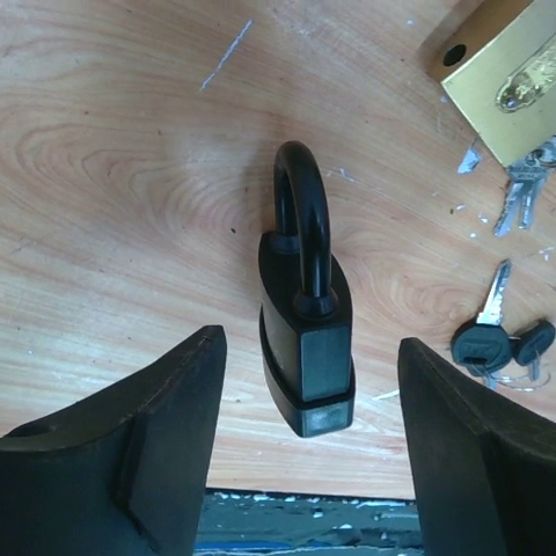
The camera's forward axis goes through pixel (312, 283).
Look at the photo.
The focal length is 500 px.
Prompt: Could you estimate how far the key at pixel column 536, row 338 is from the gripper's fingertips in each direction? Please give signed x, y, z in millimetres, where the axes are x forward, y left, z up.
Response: (111, -118, -11)

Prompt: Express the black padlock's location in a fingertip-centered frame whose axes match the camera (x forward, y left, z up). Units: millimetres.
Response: (-9, 1, 9)

